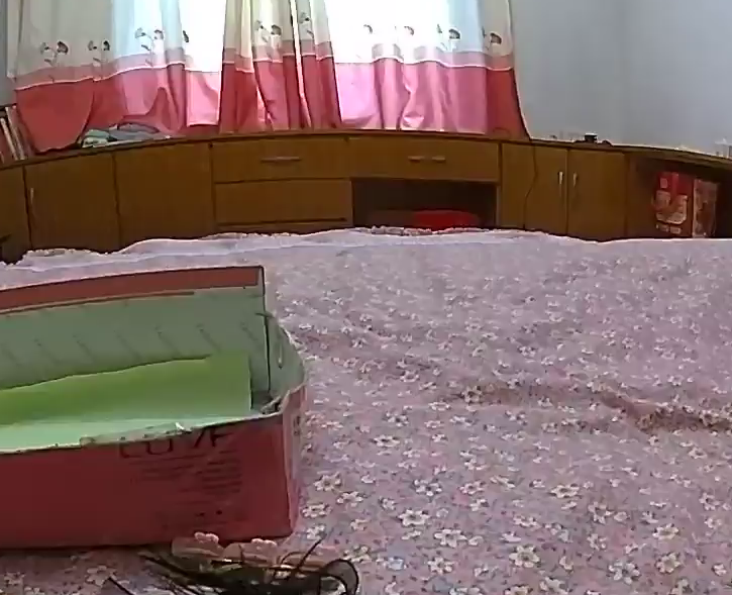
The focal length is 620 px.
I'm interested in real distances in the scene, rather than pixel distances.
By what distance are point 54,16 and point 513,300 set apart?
2.603m

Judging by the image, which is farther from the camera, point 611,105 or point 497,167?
point 611,105

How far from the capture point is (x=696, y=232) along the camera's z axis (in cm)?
196.8

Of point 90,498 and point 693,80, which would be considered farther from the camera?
point 693,80

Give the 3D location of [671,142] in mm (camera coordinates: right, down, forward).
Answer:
(1336, -739, 2436)

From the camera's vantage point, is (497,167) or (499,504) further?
(497,167)

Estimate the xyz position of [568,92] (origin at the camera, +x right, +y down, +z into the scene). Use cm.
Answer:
(98.1, -101.7, 277.0)

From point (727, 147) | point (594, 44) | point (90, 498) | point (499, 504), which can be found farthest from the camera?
point (594, 44)

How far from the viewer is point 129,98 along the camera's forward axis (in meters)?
2.412

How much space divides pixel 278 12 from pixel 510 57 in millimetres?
1027

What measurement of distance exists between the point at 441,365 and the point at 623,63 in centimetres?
292.3

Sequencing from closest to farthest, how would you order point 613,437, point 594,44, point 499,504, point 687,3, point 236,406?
1. point 499,504
2. point 613,437
3. point 236,406
4. point 687,3
5. point 594,44

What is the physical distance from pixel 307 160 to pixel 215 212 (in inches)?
15.71

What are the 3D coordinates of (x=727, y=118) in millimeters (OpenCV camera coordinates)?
(1396, -769, 2047)

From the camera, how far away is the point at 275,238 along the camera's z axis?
51.11 inches

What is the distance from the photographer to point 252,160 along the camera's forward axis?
2296 mm

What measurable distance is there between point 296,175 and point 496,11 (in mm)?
1287

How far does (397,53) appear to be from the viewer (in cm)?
258.4

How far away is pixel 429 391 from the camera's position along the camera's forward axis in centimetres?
38.1

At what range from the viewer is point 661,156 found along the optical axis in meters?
1.991

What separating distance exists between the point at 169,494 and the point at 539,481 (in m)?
0.161

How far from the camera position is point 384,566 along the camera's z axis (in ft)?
0.698

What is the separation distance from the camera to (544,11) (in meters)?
2.703
